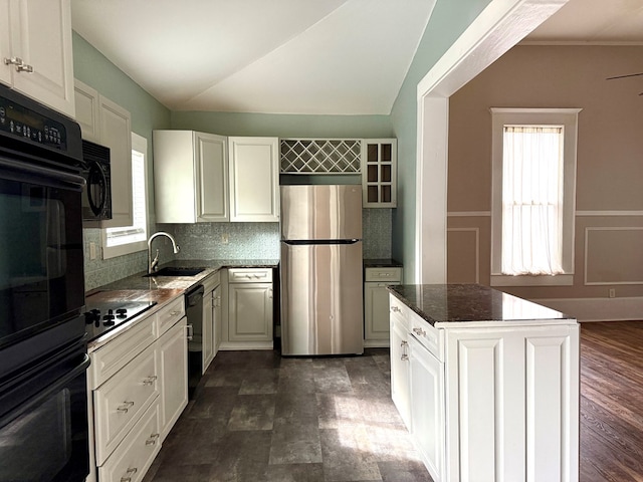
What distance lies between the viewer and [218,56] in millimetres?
3285

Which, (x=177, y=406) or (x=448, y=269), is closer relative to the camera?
(x=177, y=406)

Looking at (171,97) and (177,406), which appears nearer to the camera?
(177,406)

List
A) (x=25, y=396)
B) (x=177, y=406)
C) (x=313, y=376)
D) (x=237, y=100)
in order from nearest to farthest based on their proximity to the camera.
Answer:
1. (x=25, y=396)
2. (x=177, y=406)
3. (x=313, y=376)
4. (x=237, y=100)

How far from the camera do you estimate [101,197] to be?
2076 mm

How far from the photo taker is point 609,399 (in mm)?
2877

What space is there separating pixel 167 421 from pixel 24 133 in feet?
6.11

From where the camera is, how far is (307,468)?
2135mm

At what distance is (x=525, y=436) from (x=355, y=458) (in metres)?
0.92

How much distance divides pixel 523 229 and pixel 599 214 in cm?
95

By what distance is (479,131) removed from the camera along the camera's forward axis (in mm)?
4656

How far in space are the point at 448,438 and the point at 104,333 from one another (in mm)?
1471

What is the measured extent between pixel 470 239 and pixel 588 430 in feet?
8.27

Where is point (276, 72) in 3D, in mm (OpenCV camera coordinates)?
(-419, -1578, 3818)

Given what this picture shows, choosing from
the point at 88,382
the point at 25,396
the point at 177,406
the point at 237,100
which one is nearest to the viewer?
the point at 25,396

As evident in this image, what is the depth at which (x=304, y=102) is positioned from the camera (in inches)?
169

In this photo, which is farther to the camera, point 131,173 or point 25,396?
point 131,173

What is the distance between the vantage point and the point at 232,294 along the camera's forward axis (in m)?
3.94

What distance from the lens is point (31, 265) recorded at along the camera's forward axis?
1050 millimetres

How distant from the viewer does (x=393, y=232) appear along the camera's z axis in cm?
445

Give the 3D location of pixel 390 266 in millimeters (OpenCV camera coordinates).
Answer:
(665, 247, 3934)

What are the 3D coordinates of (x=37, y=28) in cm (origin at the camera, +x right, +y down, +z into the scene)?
(-85, -64, 123)

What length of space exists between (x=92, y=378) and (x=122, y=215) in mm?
1259
